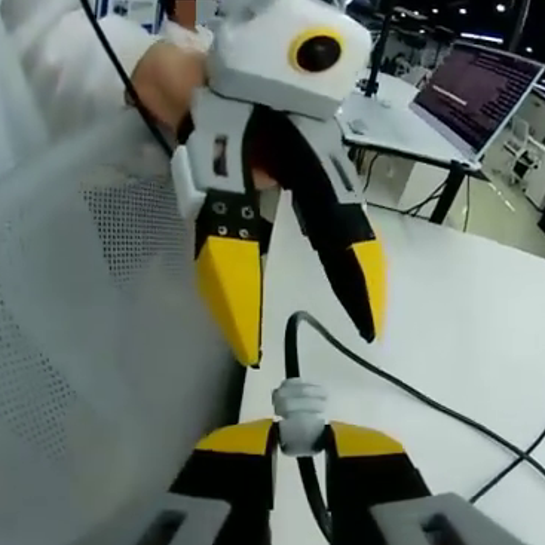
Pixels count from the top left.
Looking at the picture, what's the actual width of the gland? Use a full sentence.
Answer: Edge to edge, the gland spans 0.02 meters.
